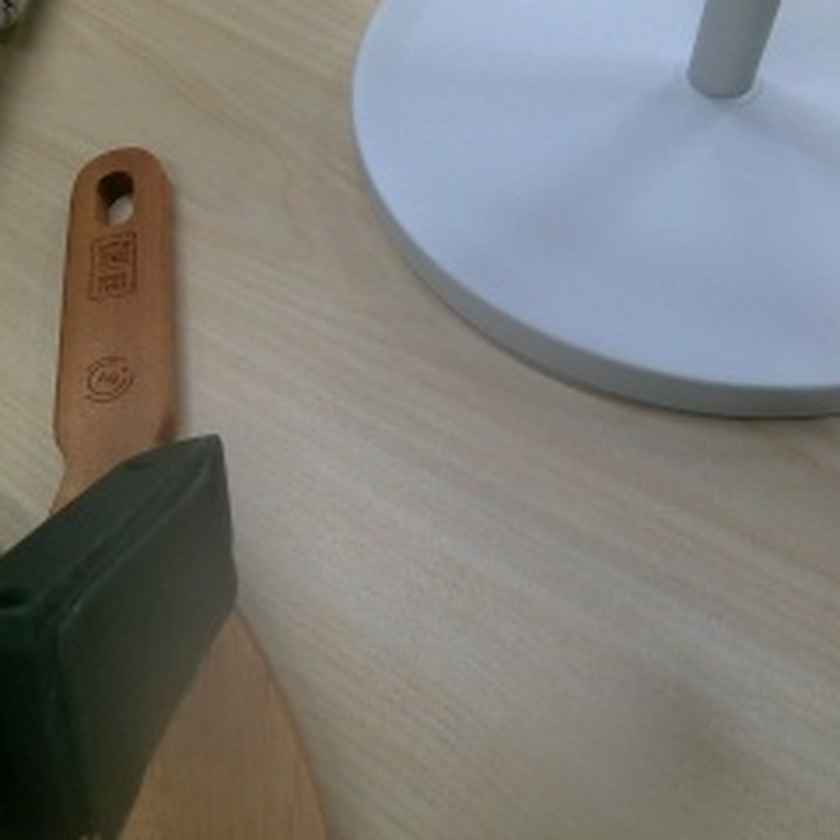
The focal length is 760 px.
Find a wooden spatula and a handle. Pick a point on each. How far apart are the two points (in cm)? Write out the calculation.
Wooden spatula: pixel (225, 789), depth ~ 13.1 cm
Handle: pixel (117, 337), depth ~ 17.3 cm
Offset in the image plane ~ 9.2 cm
Depth offset = 17.3 - 13.1 = 4.2 cm
Straight-line distance = sqrt(offset in the image plane**2 + depth offset**2) = sqrt(9.2**2 + 4.2**2) = 10.1 cm
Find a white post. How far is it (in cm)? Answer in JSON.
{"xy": [715, 61], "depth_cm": 20.1}
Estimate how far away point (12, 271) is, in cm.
19.4
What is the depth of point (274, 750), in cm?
13.4
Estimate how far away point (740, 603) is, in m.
0.15
